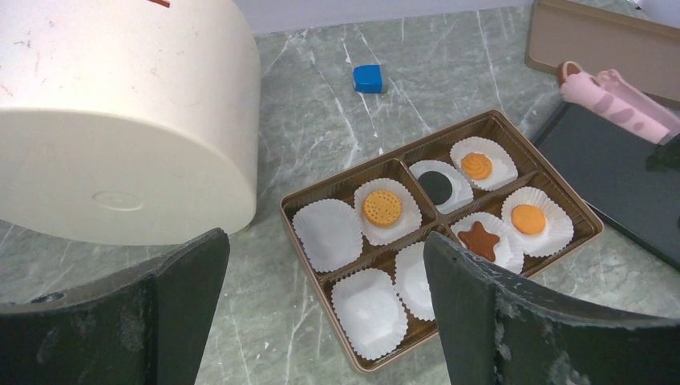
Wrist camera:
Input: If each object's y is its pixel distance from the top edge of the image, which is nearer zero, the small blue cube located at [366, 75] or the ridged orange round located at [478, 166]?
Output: the small blue cube
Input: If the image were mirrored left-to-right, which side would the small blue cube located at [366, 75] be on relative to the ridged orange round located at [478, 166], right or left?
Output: right
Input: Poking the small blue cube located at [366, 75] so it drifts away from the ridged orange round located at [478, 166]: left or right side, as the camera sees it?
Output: right
